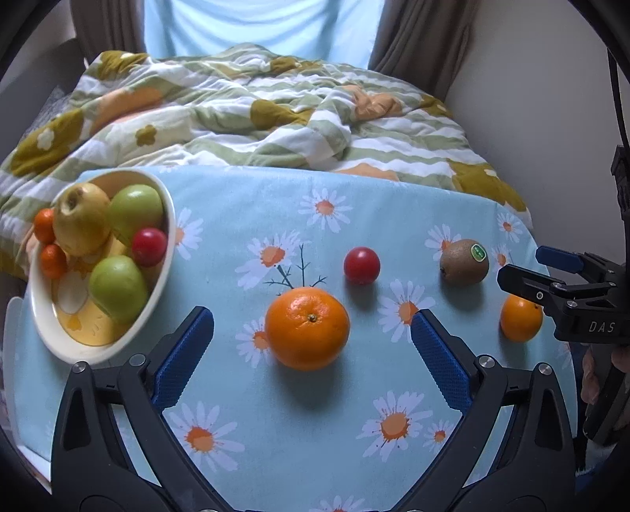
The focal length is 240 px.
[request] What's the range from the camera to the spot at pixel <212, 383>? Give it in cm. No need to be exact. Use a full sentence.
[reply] The spot at pixel <212, 383> is at a depth of 15 centimeters.
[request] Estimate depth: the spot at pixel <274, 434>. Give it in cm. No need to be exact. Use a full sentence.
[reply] The distance from the camera to the spot at pixel <274, 434> is 14 centimeters.
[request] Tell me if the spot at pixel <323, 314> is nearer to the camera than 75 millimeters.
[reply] no
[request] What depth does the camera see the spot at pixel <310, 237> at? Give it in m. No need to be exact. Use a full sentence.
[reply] Relative to the camera, the spot at pixel <310, 237> sits at a depth of 0.23 meters.
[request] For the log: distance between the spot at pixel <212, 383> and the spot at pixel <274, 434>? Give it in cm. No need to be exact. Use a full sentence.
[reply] The distance of the spot at pixel <212, 383> from the spot at pixel <274, 434> is about 6 centimeters.
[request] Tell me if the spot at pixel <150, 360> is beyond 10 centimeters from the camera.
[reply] no
